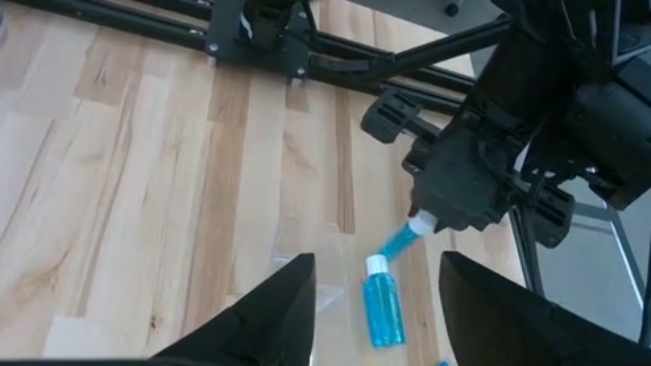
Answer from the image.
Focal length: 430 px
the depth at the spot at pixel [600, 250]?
Along the camera's viewing axis, the spot at pixel [600, 250] is 182.5 cm out.

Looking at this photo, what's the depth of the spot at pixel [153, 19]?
The distance from the camera to the spot at pixel [153, 19] comes out to 50.1 cm.

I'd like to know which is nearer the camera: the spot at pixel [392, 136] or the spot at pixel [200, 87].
Of the spot at pixel [392, 136] and the spot at pixel [200, 87], the lower depth value goes to the spot at pixel [392, 136].

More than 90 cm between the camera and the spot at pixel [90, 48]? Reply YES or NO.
NO

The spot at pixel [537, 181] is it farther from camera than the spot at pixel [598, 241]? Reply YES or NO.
NO

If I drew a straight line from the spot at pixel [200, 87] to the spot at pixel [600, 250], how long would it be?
The spot at pixel [200, 87] and the spot at pixel [600, 250] are 194.4 cm apart.

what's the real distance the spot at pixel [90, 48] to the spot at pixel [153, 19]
A string stretched from the spot at pixel [90, 48] to the spot at pixel [153, 19] would measure 7.7 cm.

